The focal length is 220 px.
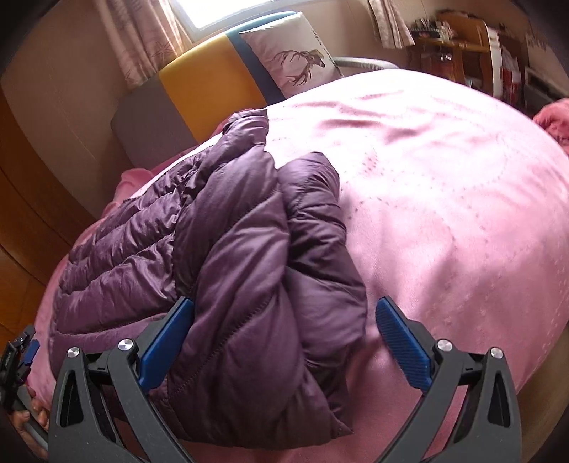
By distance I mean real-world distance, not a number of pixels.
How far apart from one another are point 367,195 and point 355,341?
125mm

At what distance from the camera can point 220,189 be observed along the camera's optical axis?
0.454 feet

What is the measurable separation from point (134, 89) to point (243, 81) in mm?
663

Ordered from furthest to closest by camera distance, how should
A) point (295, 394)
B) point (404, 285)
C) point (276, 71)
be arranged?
point (276, 71) > point (404, 285) > point (295, 394)

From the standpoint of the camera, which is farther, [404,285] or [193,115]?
[193,115]

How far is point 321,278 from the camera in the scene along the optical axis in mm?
118

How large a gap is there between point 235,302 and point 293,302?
29 millimetres

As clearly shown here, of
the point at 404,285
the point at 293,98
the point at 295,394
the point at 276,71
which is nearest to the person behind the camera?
the point at 295,394

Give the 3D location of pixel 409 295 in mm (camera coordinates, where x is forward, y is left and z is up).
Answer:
(116, -77, -35)

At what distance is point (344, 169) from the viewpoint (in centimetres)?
21.8

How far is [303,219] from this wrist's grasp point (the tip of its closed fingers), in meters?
0.050

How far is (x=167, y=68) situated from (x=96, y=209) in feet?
3.944

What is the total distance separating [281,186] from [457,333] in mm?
158

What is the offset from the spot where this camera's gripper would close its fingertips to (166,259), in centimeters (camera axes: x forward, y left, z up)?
(0.8, 8.2, 2.2)

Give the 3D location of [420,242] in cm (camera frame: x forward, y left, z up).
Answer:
(13.2, -9.5, -0.3)

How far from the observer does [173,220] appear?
161 millimetres

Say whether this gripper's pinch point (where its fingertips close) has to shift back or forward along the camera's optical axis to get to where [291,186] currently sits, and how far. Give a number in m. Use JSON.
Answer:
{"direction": "forward", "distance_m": 0.028}

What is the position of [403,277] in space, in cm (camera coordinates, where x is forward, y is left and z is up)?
(12.5, -7.7, -2.6)

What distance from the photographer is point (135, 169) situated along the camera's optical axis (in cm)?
88.2

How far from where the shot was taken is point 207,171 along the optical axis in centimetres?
16.8

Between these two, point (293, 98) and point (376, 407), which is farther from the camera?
point (293, 98)

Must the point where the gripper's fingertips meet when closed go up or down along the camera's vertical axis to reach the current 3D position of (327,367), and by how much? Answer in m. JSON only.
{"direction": "down", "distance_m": 0.027}

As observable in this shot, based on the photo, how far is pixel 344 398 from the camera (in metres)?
0.094

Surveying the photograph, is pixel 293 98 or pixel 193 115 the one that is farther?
pixel 193 115

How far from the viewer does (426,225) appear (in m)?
0.137

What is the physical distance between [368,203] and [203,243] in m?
0.131

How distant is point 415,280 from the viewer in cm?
11.9
